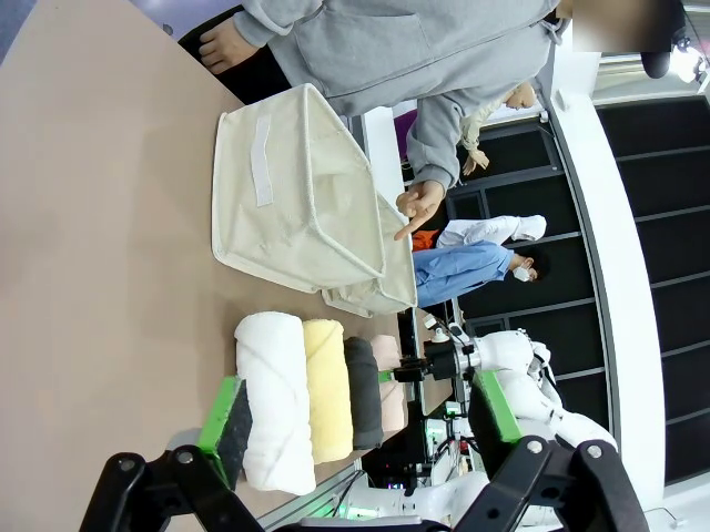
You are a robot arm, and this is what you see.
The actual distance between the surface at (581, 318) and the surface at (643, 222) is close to 1.182 metres.
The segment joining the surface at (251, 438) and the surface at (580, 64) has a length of 4.339 metres.
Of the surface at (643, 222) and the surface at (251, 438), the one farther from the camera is the surface at (643, 222).
